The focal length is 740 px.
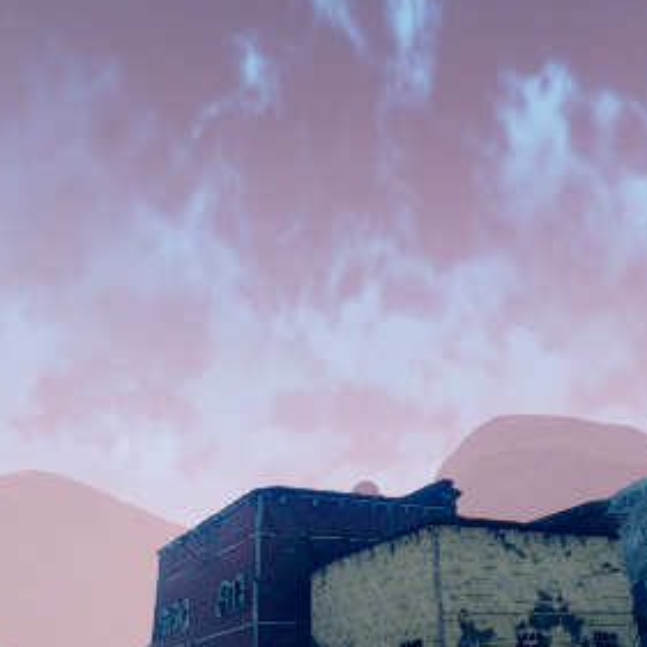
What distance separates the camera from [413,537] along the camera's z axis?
2793 cm

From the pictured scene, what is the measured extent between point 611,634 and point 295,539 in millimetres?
15378

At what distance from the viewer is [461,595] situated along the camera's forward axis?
26.2 meters

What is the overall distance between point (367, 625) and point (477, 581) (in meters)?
5.48

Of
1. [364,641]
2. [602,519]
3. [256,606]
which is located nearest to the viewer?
[364,641]

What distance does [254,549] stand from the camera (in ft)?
118

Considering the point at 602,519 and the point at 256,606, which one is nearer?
the point at 602,519

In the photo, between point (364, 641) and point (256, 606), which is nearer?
point (364, 641)

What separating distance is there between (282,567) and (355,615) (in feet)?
20.5

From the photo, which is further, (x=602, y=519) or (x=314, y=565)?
(x=314, y=565)

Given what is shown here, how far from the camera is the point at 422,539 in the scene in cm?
2736

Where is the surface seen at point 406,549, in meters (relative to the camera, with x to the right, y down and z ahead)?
(3.37, 8.77, 28.17)

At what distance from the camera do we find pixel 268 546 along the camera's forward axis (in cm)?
3597

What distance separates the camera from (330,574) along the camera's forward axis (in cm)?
3315

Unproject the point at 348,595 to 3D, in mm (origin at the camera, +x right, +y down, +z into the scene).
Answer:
(1290, 11601, 31356)

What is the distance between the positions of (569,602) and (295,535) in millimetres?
13982

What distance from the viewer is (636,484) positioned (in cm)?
4473

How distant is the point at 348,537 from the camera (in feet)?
125

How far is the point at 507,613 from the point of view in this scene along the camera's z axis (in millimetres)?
26734

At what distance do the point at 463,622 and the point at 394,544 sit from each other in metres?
4.32

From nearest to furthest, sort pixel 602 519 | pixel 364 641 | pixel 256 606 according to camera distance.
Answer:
pixel 364 641
pixel 602 519
pixel 256 606

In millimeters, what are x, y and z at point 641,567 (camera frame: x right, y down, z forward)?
(20271, 15588, 44242)

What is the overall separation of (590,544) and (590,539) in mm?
198
